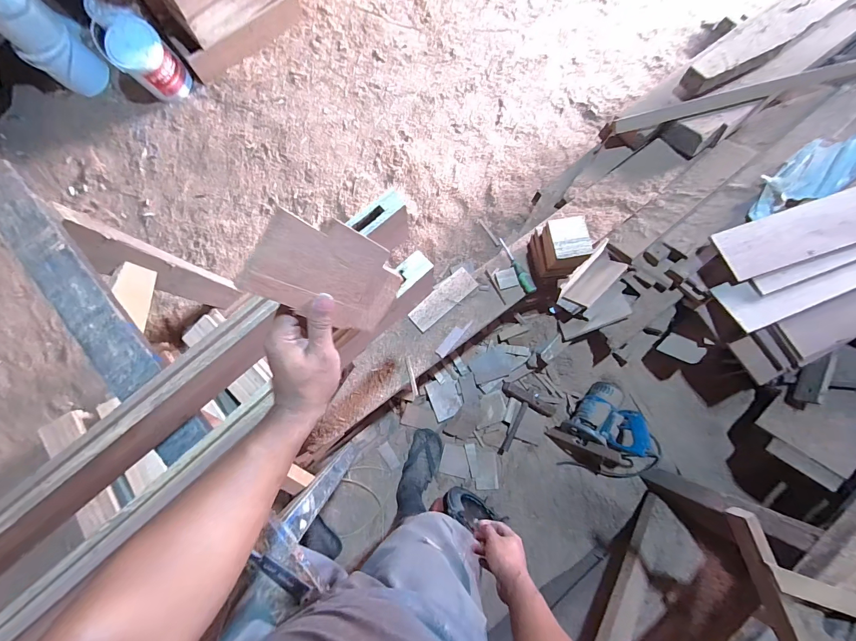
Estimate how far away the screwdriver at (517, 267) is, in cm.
108.2
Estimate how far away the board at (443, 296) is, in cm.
105.7
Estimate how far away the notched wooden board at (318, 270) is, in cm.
37.4
